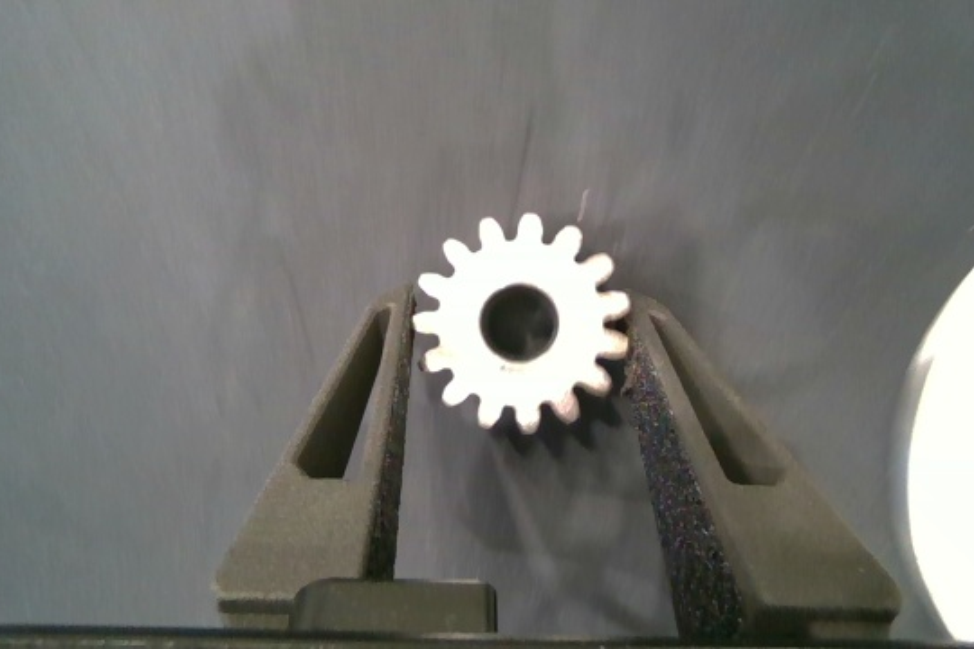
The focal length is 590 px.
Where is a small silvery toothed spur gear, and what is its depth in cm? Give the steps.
Location: (496, 354)
Edges: (439, 344), (624, 293)
Span in the image = sqrt((624 - 439)^2 + (344 - 293)^2) = 192 px
Real span ≈ 3.7 cm
Distance from the camera = focal length * real span / span in the image = 590 * 3.7 / 192 = 11.4 cm
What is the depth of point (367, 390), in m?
0.10
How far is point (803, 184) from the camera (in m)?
0.13
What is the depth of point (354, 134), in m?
0.14
